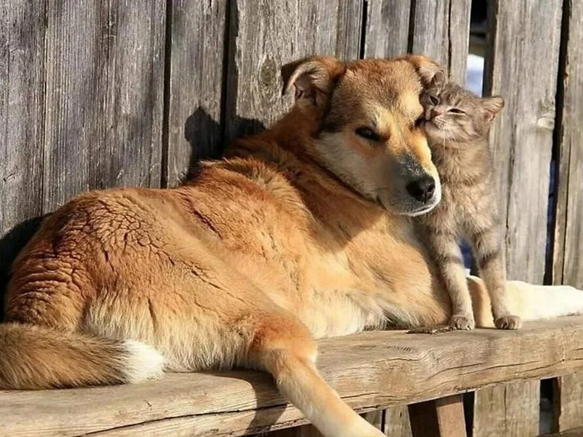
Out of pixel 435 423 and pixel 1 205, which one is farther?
pixel 435 423

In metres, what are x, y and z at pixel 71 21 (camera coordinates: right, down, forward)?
(-0.69, -0.62, 3.51)

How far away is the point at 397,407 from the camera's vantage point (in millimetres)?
4642

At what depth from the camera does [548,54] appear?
16.7ft

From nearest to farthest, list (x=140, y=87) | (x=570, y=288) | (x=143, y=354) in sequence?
(x=143, y=354) → (x=140, y=87) → (x=570, y=288)

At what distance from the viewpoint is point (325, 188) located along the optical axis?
4.02m

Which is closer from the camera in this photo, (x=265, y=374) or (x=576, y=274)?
(x=265, y=374)

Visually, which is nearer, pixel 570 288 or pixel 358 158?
pixel 358 158

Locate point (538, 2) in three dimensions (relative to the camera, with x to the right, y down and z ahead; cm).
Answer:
(112, -98, 502)

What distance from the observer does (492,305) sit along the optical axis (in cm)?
412

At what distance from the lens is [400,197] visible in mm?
3837

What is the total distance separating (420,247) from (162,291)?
1.26 meters

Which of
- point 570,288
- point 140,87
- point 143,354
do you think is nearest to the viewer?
point 143,354

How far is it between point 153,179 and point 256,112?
0.55 meters

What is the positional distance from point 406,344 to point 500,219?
100cm

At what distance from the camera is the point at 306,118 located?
409cm

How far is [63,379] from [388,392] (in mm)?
1041

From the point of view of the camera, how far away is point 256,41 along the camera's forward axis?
4.09 meters

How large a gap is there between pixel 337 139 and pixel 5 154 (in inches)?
47.4

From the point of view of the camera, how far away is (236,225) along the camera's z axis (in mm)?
3650

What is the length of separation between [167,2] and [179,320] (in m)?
1.20

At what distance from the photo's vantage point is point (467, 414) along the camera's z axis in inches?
196

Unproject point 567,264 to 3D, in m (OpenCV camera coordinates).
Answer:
(1.31, 0.22, 5.28)
